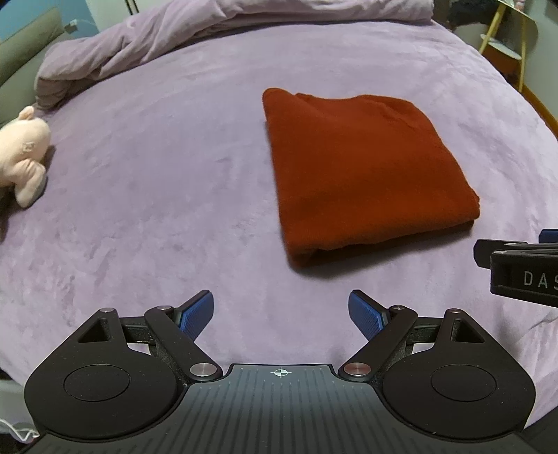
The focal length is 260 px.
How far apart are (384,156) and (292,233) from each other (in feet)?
0.430

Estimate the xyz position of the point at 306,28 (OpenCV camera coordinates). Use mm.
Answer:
(77, -591, 595)

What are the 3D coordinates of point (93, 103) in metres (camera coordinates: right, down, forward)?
(-0.580, -0.394, 0.585)

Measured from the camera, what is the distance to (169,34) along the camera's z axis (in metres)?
0.614

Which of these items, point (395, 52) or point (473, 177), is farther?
point (395, 52)

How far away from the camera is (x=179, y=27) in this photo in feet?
1.969

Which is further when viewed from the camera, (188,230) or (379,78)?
(379,78)

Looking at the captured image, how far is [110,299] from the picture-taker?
26.5 cm

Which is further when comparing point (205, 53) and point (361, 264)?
point (205, 53)

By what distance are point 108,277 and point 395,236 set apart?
1.114 feet

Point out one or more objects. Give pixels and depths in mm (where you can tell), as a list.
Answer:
- purple bed cover [157, 209]: 323 mm
- rust-red knit garment [366, 174]: 251 mm
- pink plush toy [24, 153]

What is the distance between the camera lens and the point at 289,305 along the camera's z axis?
0.238 metres

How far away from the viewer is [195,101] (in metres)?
0.448

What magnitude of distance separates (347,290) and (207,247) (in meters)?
0.157

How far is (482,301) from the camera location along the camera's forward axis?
0.651 feet

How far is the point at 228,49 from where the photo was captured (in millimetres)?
573

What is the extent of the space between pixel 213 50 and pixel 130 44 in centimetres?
35.0

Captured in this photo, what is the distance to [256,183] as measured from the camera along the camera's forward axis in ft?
1.046
